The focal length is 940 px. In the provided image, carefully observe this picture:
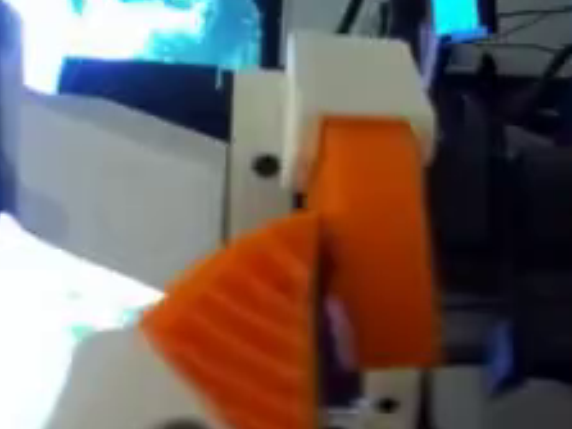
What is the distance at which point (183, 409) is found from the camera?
0.124 metres

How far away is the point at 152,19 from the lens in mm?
4092

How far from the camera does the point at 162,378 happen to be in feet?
0.428

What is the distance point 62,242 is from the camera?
33.7cm

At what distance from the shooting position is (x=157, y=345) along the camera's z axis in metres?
0.138

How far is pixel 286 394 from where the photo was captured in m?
0.127

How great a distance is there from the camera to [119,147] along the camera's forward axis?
32.2 centimetres

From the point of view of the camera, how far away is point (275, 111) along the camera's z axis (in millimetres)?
300

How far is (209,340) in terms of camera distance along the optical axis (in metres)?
0.139
